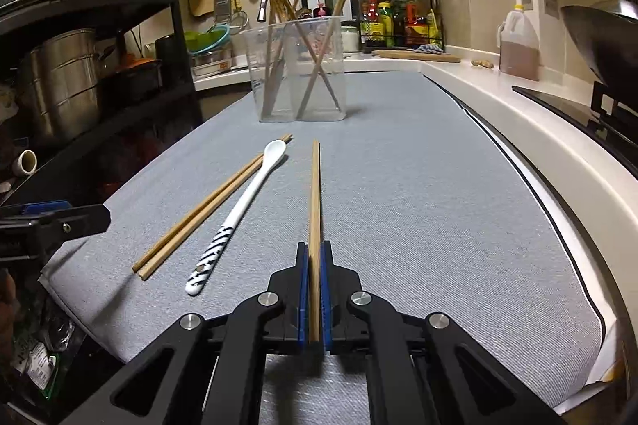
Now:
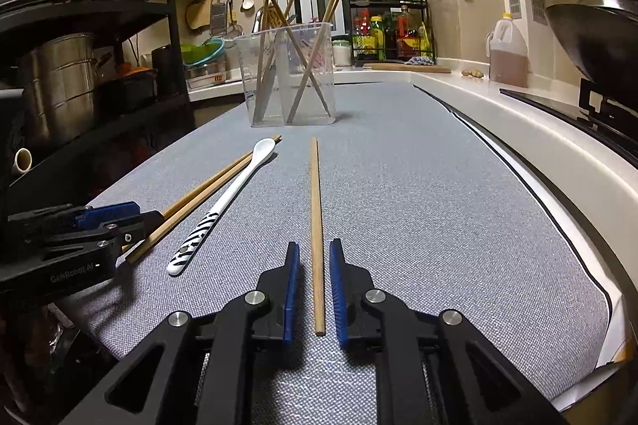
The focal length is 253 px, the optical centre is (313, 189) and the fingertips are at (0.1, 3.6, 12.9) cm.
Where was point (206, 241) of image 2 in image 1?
[222, 258]
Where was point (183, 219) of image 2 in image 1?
[196, 231]
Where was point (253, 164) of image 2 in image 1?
[264, 170]
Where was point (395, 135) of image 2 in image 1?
[408, 135]
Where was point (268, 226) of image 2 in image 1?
[284, 242]
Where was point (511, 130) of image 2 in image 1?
[521, 136]
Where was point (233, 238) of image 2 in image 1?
[249, 255]
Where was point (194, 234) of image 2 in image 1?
[210, 251]
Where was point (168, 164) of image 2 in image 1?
[176, 165]
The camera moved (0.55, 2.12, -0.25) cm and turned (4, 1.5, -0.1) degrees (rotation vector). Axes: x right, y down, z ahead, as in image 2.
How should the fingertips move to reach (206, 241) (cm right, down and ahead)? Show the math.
Match in image 1: (222, 258)
Lens distortion: small
Corrected for the turn = (222, 258) rotated by (-4, -1.5, 0.1) degrees = (212, 278)
Parallax in y = 278 - 241 = 37 px
Pixels from centre = 278 - 189 = 89 px
Depth = (focal length * move down - pixels from centre * move ahead) / parallax = (253 * 2.12 - 89 * (-0.25)) / 37 = (536.36 - (-22.25)) / 37 = 558.61 / 37 = 15.1 cm
Right of the camera ~ -6.9 cm
Down from the camera ~ 3.4 cm
From the fingertips = (right, down, depth) - fingertips = (-6.9, 3.4, 15.1) - (0.1, 3.6, 12.9) = (-7.0, -0.2, 2.2) cm
Between the fingers? no
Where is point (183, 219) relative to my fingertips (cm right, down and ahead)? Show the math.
Match in image 1: (196, 231)
Lens distortion: noticeable, but triangulation still works here
Corrected for the turn = (196, 231) rotated by (-4, -1.5, 0.1) degrees = (186, 250)
Parallax in y = 250 - 219 = 31 px
Pixels from centre = 250 - 189 = 61 px
Depth = (focal length * move down - pixels from centre * move ahead) / parallax = (253 * 2.12 - 61 * (-0.25)) / 31 = (536.36 - (-15.25)) / 31 = 551.61 / 31 = 17.8 cm
Right of the camera ~ -10.1 cm
Down from the camera ~ 2.4 cm
From the fingertips = (right, down, depth) - fingertips = (-10.1, 2.4, 17.8) - (0.1, 3.6, 12.9) = (-10.2, -1.2, 4.9) cm
Between the fingers? no
